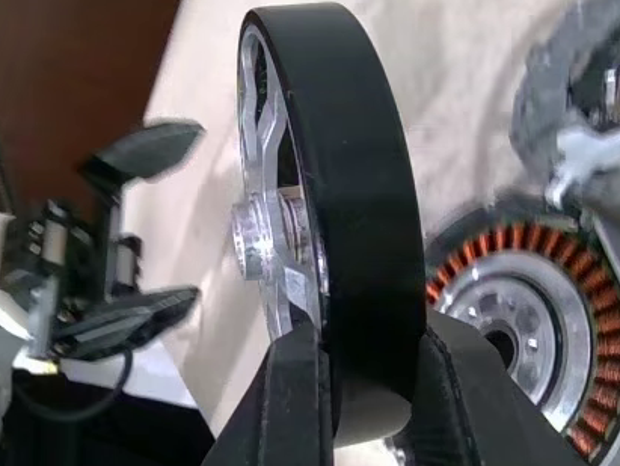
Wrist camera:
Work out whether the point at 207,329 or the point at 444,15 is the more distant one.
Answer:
Looks like the point at 207,329.
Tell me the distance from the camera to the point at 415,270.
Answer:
Close to 8.4 cm.
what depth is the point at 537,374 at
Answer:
The depth is 15.5 cm.
